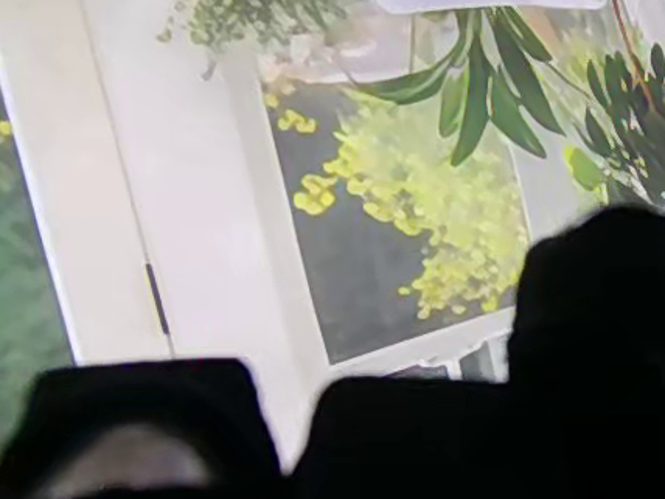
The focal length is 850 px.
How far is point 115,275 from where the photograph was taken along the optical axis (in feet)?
1.547

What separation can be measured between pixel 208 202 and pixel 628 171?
1.342ft

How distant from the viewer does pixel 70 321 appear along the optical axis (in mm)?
458

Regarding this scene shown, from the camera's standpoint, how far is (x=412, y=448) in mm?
78

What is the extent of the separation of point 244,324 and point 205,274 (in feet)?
0.118

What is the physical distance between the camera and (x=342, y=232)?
21.67 inches

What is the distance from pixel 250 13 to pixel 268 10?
1.2cm

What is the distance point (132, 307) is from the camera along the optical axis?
0.474 m

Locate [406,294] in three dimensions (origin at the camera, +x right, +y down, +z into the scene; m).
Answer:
(0.052, 0.030, 0.576)

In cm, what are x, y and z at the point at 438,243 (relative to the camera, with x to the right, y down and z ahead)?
(7.7, -0.5, 59.6)

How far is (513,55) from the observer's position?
66.7 centimetres

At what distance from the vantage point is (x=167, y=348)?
484mm

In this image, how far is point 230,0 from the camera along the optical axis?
52.2 cm

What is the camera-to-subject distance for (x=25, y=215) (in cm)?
45.4

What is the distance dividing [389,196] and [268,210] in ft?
0.300

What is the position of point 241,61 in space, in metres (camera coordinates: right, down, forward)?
(-0.048, -0.109, 0.522)
